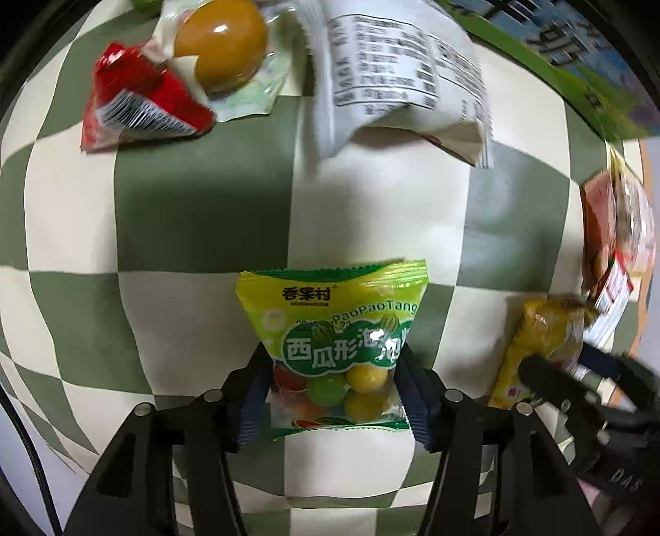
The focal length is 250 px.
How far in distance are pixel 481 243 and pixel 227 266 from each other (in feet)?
0.36

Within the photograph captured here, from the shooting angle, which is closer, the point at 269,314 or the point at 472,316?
the point at 269,314

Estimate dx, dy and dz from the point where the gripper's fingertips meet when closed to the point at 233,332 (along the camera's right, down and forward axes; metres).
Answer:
(-0.042, -0.012, -0.027)

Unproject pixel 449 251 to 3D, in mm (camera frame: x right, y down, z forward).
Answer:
(51, -12, 102)

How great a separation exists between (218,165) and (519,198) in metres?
0.14

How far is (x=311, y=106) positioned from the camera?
0.08m

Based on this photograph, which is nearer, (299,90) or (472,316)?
(299,90)

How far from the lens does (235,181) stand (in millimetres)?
86

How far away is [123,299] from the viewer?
0.310 feet

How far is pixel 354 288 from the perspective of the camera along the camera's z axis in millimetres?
90

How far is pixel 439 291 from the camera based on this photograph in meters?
0.11

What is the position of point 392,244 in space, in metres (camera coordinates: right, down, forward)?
(0.024, -0.014, 0.098)

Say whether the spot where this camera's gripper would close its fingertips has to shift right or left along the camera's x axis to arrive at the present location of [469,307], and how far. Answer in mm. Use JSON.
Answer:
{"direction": "right", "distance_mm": 67}

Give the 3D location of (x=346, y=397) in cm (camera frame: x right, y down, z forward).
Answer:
(0.6, 4.8, 9.6)

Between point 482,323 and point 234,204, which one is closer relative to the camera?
point 234,204

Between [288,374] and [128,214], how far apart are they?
0.324 feet

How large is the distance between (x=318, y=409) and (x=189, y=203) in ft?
0.32

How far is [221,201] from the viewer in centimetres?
8.7

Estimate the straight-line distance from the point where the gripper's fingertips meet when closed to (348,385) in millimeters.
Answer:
37

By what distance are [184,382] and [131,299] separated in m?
0.05

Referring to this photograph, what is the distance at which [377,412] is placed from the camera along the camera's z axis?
98 millimetres

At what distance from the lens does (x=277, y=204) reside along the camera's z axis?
0.295ft

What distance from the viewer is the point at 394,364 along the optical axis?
0.313 ft

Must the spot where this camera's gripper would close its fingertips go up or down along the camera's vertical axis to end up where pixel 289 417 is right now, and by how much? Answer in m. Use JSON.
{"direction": "down", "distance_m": 0.025}

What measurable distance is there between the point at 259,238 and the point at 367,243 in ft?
0.14
